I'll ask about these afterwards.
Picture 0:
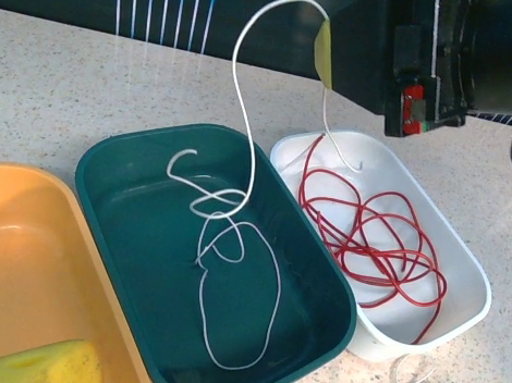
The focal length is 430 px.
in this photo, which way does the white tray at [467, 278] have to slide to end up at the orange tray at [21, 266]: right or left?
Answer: Left
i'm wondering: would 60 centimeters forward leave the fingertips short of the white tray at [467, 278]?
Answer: Nope
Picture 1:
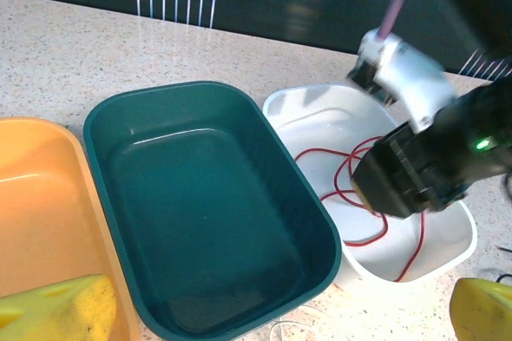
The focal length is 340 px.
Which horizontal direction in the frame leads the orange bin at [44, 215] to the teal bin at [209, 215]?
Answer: Right
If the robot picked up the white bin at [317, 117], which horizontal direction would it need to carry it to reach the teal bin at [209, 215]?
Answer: Left
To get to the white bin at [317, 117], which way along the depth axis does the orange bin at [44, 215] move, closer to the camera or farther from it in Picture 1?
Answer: Farther
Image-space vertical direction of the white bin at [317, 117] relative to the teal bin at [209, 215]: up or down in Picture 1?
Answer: Up
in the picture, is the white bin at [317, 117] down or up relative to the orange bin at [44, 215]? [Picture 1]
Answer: Up
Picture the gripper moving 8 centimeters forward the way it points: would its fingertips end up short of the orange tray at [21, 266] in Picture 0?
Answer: Yep
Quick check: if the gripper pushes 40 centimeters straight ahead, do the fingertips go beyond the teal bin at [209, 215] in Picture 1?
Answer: Yep
